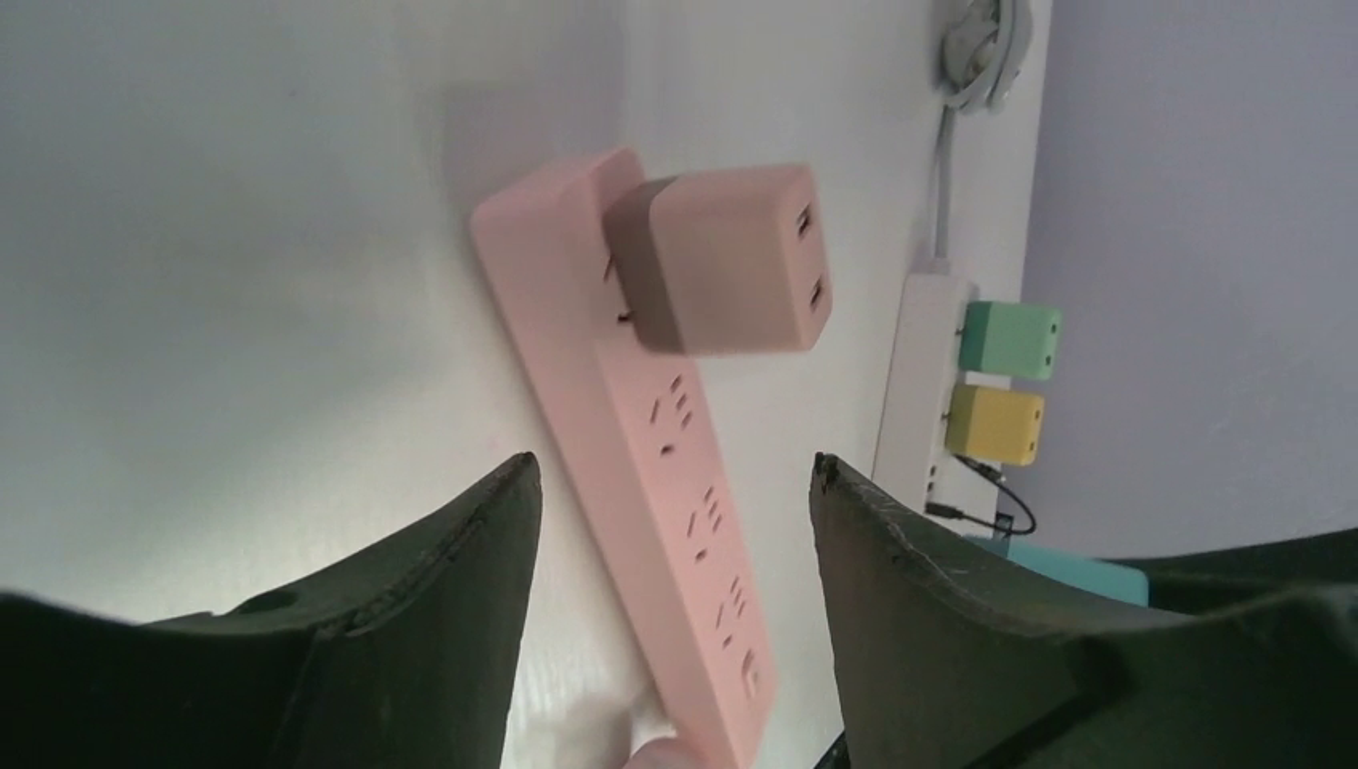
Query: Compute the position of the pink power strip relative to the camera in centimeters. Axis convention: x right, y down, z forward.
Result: (-1.6, 0.1, 17.8)
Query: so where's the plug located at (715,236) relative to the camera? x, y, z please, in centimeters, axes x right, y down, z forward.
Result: (0.7, -3.3, 15.1)
